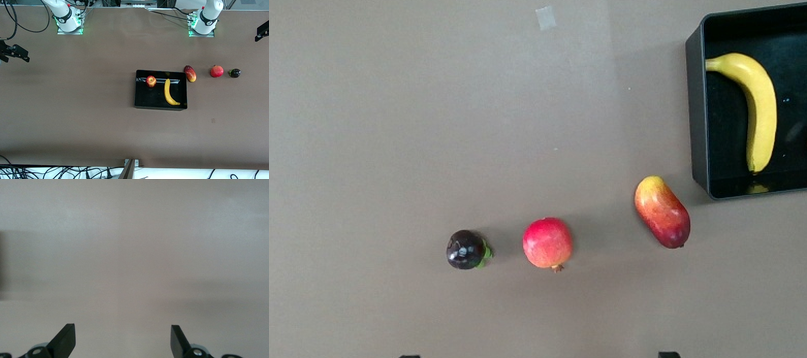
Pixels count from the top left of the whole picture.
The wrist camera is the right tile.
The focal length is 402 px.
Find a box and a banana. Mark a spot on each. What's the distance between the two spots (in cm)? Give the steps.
Box: at (694, 115), depth ≈ 59.1 cm
Banana: at (763, 104), depth ≈ 57.9 cm
Difference in the image plane ≈ 9.7 cm
Depth difference = 59.1 - 57.9 = 1.2 cm
Total distance = √(difference in the image plane² + depth difference²) = √(9.7² + 1.2²) = 9.8 cm
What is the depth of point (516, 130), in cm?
62.5
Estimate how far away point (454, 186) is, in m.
0.645
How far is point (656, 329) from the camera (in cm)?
70.6
